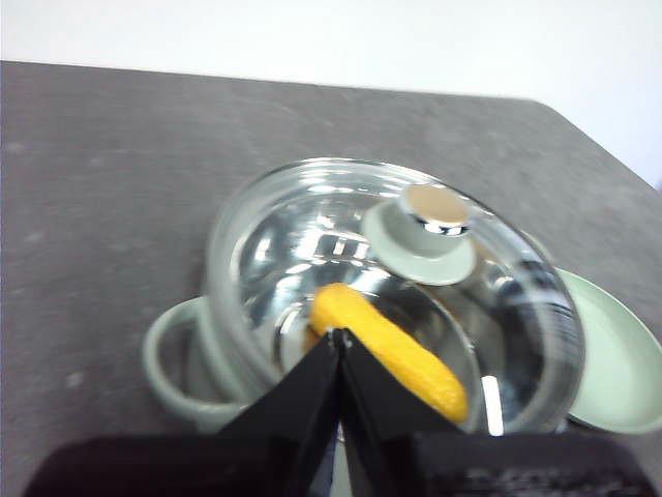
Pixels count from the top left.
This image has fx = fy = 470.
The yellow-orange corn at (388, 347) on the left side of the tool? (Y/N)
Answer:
N
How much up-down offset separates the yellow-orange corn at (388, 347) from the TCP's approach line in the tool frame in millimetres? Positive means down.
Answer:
103
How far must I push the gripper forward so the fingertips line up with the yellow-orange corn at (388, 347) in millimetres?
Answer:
162
